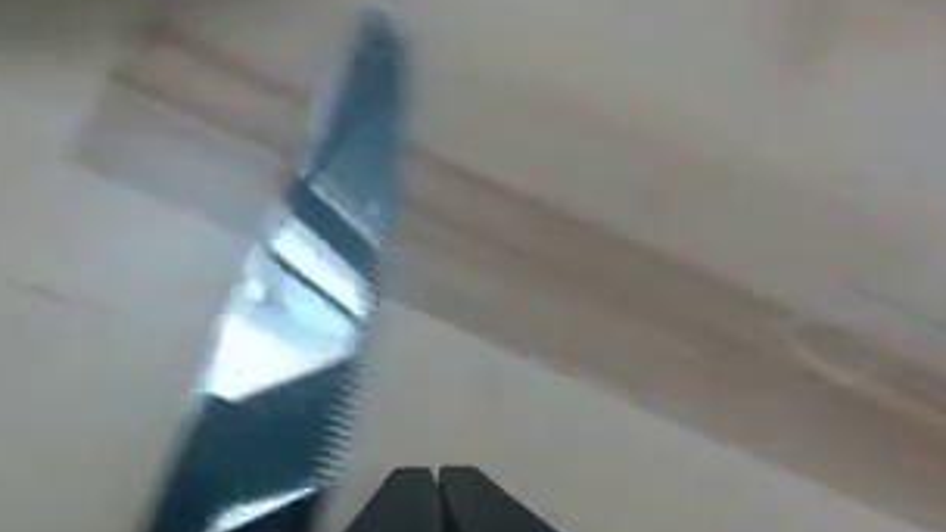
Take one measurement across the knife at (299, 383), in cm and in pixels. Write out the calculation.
True size ≈ 1.6 cm
Edges: (209, 351), (349, 401)
Size in the image = √((349 - 209)² + (401 - 351)²) = 149 px
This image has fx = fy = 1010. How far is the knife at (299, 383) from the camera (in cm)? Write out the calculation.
Distance from the camera = focal length × true size / size in the image = 1010 × 1.6 / 149 = 10.8 cm
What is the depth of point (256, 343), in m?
0.112
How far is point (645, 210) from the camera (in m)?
0.120
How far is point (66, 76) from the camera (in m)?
0.120
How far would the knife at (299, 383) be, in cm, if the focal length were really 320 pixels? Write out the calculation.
Distance from the camera = focal length × true size / size in the image = 320 × 1.6 / 149 = 3.4 cm
